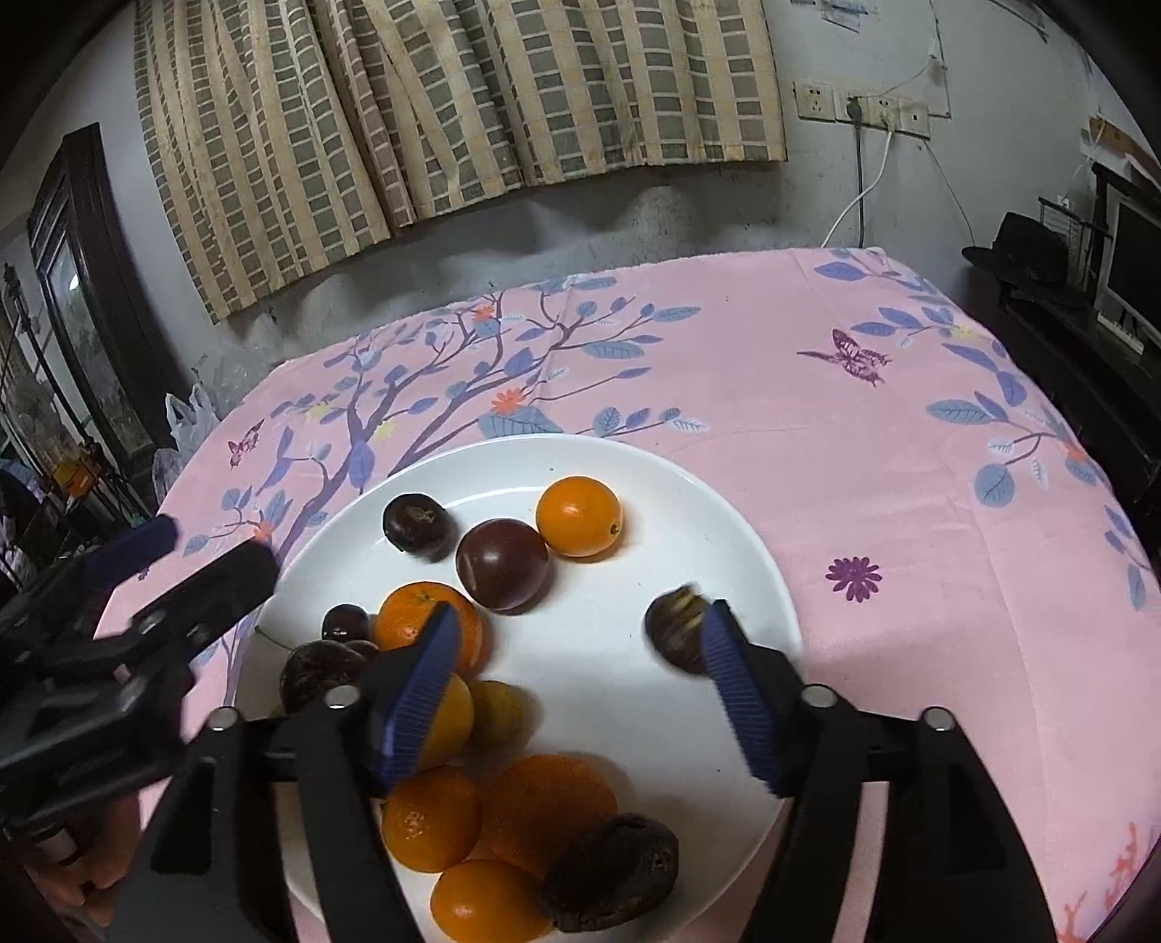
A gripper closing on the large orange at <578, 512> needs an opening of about 1.5 inches.
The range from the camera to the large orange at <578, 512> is 7.6 inches.
